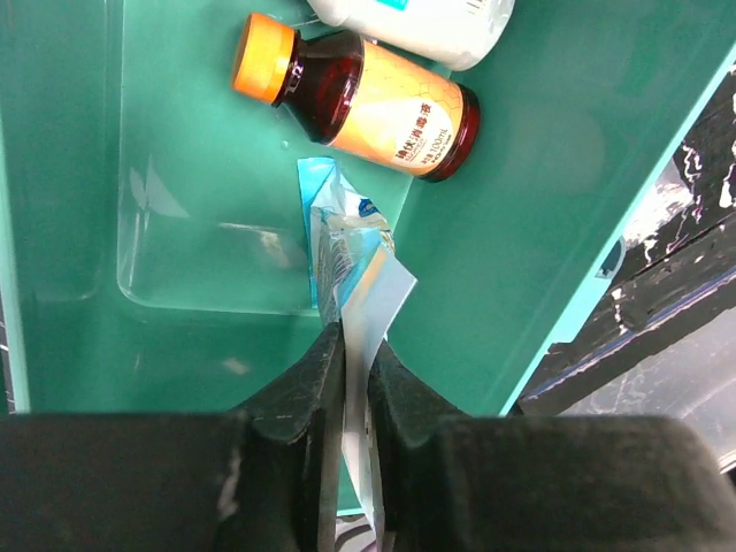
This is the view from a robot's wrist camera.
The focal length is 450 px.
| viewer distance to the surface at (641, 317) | 15.3 inches. |
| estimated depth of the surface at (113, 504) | 1.2 inches. |
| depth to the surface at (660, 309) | 15.4 inches. |
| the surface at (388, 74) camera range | 6.7 inches. |
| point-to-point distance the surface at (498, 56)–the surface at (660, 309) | 12.4 inches. |
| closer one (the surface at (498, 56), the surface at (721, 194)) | The surface at (498, 56). |
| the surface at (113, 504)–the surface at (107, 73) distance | 7.3 inches. |
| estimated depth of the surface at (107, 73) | 6.7 inches. |
